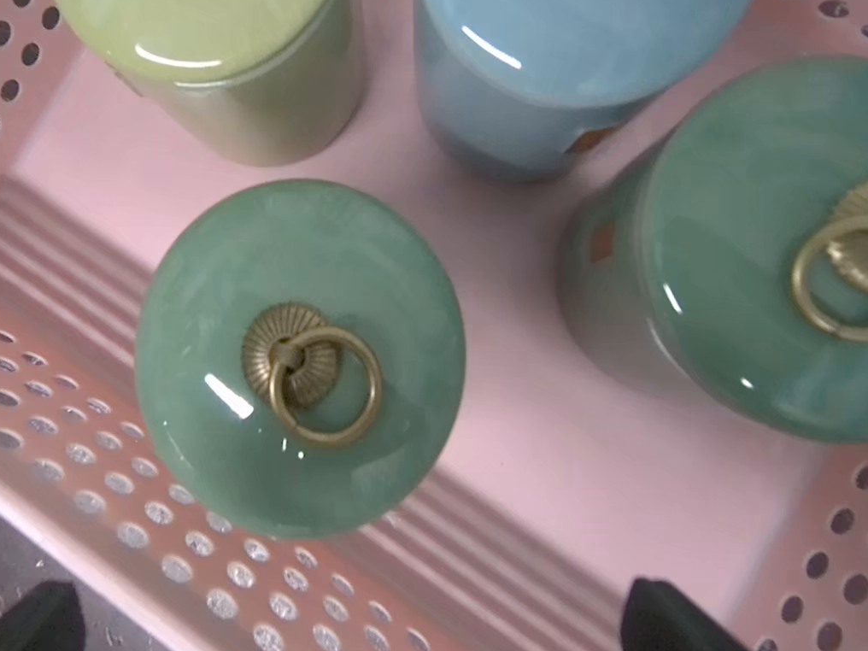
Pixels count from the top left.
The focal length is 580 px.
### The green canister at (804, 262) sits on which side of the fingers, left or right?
right

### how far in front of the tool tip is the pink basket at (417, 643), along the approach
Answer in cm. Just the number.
6.0

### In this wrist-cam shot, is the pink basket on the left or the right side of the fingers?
right

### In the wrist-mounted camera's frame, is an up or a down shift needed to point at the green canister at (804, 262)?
up

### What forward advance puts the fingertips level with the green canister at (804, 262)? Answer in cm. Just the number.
4.2

